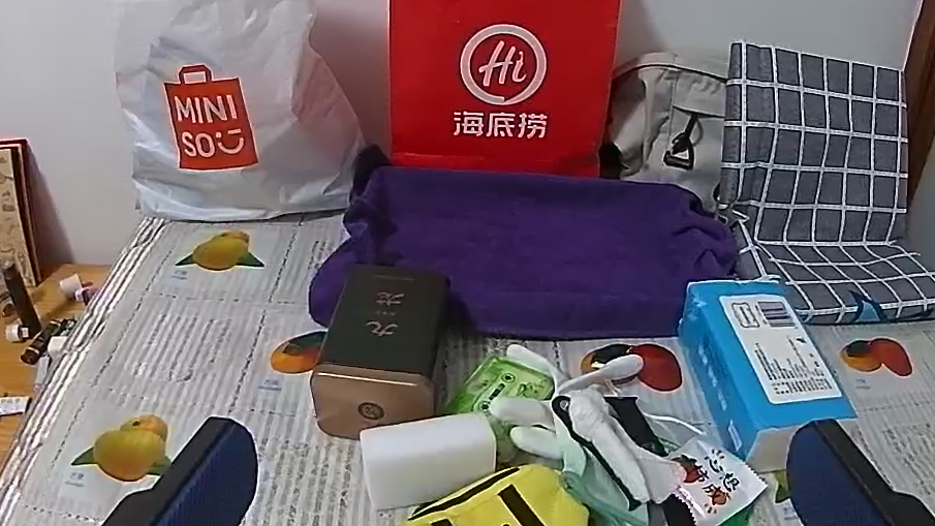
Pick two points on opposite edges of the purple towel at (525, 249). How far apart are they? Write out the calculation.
Actual size ≈ 36.4 cm
Edges: (347, 238), (735, 263)
Size in pixels = √((735 − 347)² + (263 − 238)²) = 389 px
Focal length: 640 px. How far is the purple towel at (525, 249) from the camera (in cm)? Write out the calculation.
Distance from the camera = focal length × actual size ÷ size in pixels = 640 × 36.4 ÷ 389 = 59.9 cm
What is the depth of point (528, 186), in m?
0.68
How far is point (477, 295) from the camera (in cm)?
50.4
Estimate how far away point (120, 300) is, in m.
0.50
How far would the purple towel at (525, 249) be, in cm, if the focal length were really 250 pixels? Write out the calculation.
Distance from the camera = focal length × actual size ÷ size in pixels = 250 × 36.4 ÷ 389 = 23.4 cm
